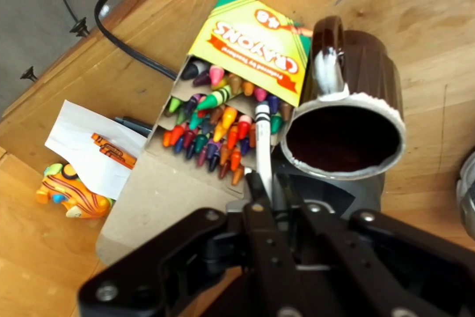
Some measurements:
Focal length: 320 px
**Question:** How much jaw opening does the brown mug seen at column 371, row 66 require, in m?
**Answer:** 0.059 metres.

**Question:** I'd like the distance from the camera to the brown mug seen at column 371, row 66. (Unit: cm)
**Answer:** 19.7 centimetres.

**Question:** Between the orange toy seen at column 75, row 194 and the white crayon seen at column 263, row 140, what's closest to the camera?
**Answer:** The white crayon.

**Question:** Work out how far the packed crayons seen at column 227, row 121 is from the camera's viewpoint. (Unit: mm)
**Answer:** 199 millimetres.

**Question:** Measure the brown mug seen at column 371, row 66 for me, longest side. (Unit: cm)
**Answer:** 10.2 centimetres.

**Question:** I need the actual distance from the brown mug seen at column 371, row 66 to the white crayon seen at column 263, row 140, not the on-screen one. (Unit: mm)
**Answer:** 82 millimetres.

